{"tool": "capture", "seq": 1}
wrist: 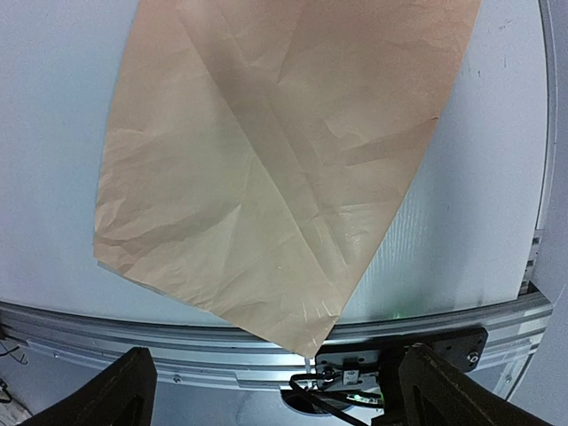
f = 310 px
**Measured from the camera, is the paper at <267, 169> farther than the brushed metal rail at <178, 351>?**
No.

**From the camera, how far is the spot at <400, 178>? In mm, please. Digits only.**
241

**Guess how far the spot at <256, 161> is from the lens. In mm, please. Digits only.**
250

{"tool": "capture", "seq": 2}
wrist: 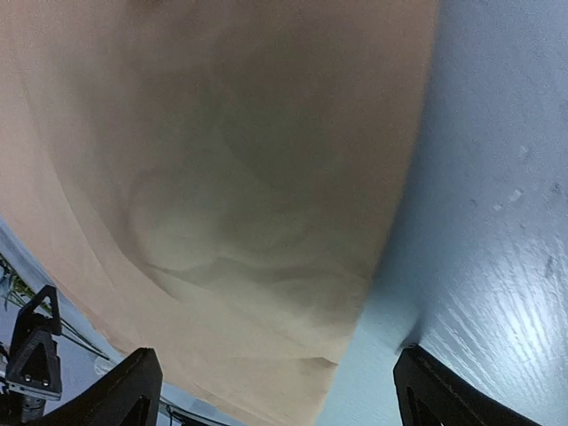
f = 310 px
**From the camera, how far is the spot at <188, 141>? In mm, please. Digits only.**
73

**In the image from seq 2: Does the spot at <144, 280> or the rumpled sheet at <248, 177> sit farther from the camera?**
spot at <144, 280>

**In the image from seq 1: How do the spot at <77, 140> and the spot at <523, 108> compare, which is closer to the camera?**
spot at <523, 108>

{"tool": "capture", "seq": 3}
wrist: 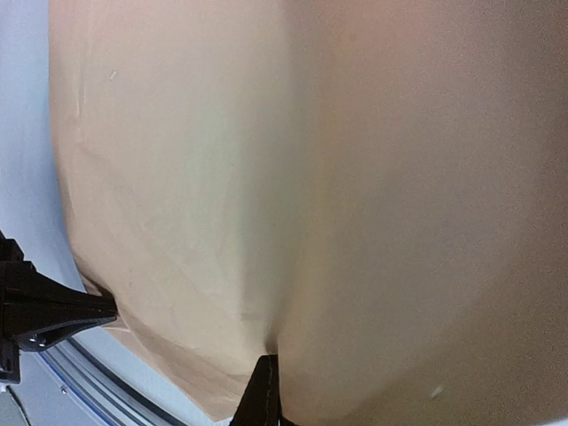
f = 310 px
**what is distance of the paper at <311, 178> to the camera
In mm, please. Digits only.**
136

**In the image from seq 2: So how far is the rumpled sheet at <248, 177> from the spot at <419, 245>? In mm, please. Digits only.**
43

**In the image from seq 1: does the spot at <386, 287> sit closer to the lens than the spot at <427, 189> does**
No.

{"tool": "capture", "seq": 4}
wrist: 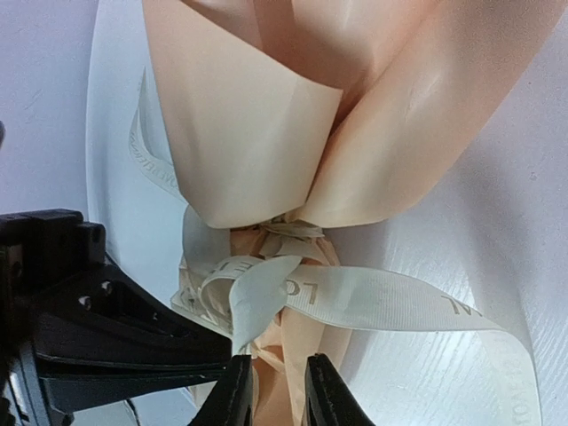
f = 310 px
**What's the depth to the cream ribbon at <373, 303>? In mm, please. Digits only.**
102

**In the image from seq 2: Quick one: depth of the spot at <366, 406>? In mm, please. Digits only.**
144

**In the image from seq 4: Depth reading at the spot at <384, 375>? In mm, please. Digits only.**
163

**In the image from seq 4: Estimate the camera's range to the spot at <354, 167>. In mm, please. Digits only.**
90

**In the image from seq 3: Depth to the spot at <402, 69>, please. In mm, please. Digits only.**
114

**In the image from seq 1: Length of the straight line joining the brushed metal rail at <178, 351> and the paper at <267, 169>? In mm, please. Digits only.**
245

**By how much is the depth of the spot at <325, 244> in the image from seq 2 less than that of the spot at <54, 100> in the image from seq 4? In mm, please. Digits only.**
358

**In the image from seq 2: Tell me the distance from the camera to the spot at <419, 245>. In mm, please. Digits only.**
65

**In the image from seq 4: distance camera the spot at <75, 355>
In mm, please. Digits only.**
86

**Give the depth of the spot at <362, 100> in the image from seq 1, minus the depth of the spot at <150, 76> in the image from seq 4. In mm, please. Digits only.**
-65

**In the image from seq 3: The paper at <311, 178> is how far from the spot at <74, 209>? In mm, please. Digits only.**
190

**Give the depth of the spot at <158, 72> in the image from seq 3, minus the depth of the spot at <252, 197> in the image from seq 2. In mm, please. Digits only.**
81

